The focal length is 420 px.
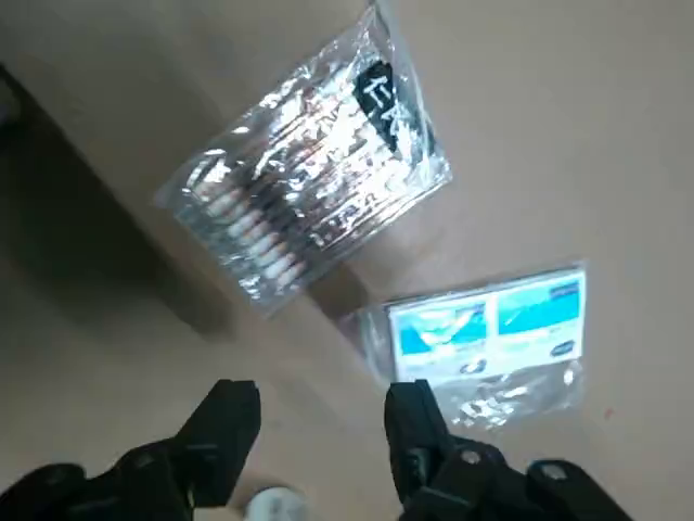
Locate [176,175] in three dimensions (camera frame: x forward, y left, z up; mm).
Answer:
(174, 72, 37)

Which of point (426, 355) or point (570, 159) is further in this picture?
point (426, 355)

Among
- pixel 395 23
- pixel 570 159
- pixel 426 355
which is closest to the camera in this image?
pixel 395 23

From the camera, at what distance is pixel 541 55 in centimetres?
17.4

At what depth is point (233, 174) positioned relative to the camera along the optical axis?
6.93 inches

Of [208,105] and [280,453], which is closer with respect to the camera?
[208,105]

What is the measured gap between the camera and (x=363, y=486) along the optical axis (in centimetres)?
24.5

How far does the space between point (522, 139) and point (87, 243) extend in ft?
0.640

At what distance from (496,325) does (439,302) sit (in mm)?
34

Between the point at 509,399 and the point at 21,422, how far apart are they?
25.4cm

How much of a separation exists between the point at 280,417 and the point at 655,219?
21.5cm

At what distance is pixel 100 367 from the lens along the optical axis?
20.0 centimetres

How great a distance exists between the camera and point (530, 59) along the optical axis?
174 millimetres

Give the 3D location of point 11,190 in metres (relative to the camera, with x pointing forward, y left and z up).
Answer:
(0.169, 0.138, 0.030)

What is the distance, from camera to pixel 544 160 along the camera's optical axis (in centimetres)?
18.9

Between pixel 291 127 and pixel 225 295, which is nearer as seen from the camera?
pixel 291 127

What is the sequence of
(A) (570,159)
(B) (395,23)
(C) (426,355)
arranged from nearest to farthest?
(B) (395,23)
(A) (570,159)
(C) (426,355)

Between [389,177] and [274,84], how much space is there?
0.060 m

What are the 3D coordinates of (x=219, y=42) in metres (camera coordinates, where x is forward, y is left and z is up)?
(0.159, 0.050, 0.085)

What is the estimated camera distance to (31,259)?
0.588ft

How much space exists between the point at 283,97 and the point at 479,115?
0.083 m

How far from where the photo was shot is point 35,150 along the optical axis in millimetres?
165

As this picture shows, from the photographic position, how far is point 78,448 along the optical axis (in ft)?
0.704
